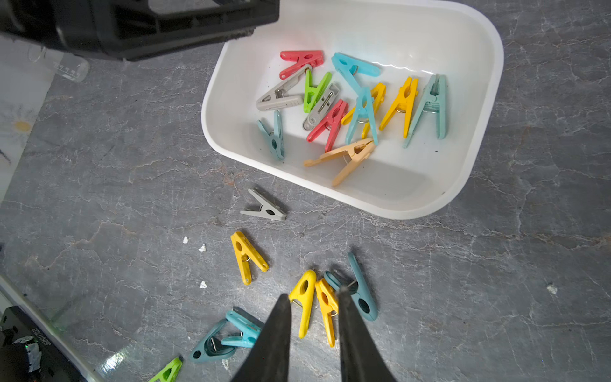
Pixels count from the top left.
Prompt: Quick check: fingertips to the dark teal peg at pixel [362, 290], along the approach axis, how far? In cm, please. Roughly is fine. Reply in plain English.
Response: The along-axis distance from the fingertips to the dark teal peg at pixel [362, 290] works out to 7 centimeters.

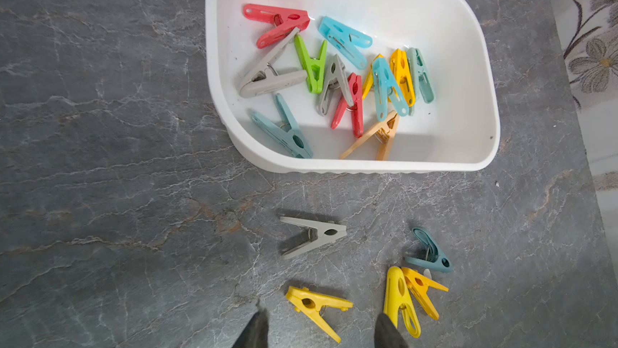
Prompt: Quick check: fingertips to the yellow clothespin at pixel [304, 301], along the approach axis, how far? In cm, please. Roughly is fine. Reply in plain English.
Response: The along-axis distance from the fingertips to the yellow clothespin at pixel [304, 301] works out to 7 centimeters.

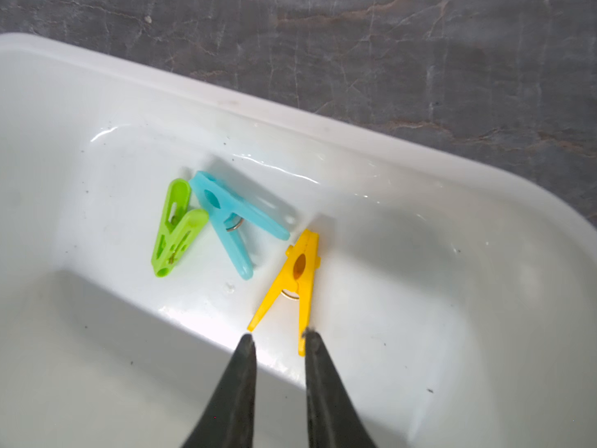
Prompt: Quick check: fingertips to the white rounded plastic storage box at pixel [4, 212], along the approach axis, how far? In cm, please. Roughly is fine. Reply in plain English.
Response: The along-axis distance from the fingertips to the white rounded plastic storage box at pixel [4, 212] works out to 6 centimeters.

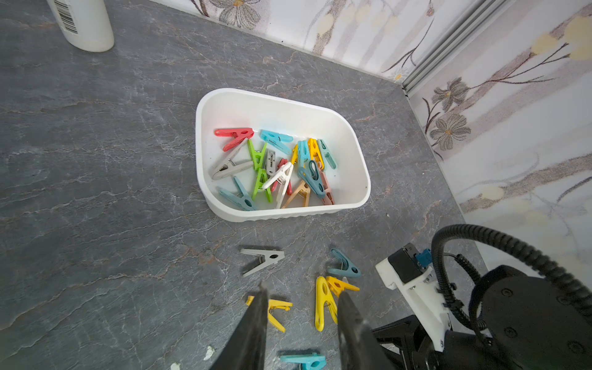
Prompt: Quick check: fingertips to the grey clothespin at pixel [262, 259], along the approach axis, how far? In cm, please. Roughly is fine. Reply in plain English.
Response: The along-axis distance from the fingertips to the grey clothespin at pixel [262, 259] works out to 13 centimeters.

